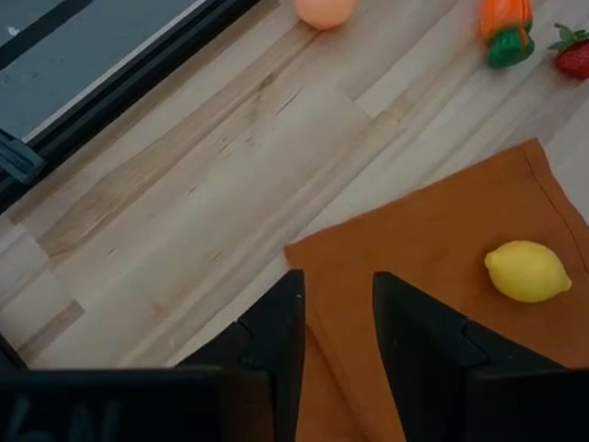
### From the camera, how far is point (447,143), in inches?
Maybe 13.1in.

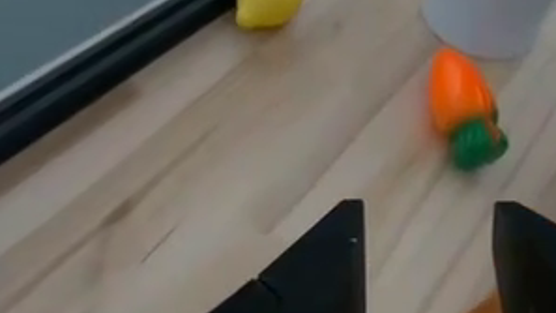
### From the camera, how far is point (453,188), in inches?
Maybe 14.4in.

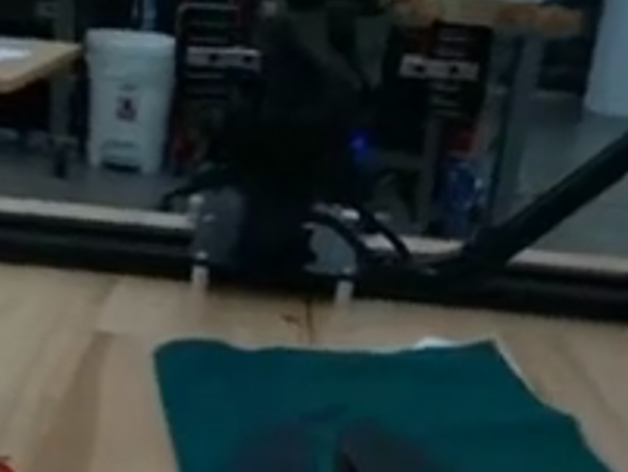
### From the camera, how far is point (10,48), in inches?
Maybe 99.9in.

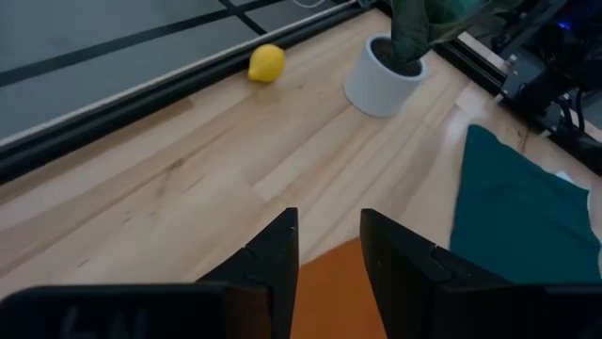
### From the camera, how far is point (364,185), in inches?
Maybe 14.6in.

